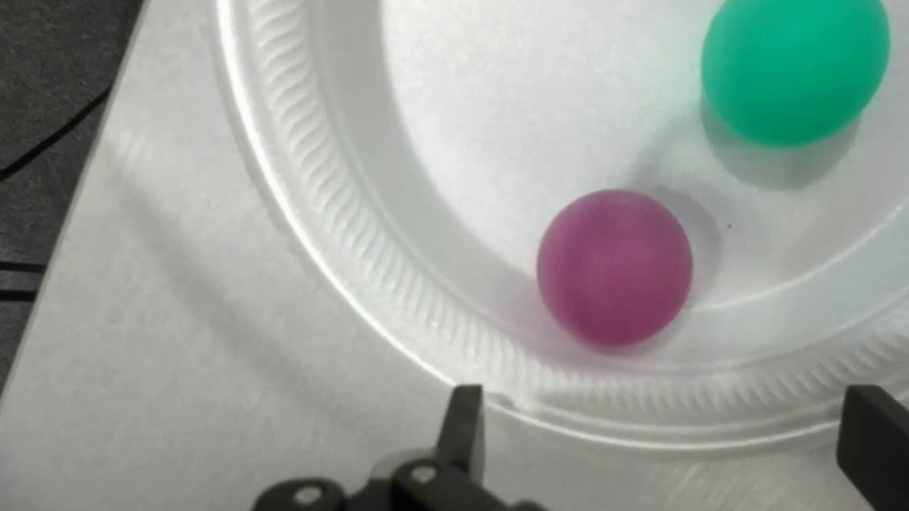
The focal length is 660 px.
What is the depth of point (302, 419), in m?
0.22
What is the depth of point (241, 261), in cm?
20.4
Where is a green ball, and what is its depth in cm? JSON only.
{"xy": [795, 64], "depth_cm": 14.3}
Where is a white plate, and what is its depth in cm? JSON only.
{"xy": [374, 220], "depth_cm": 18.2}
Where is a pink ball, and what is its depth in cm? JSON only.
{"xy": [616, 269], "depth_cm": 16.2}
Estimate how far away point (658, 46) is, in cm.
17.3
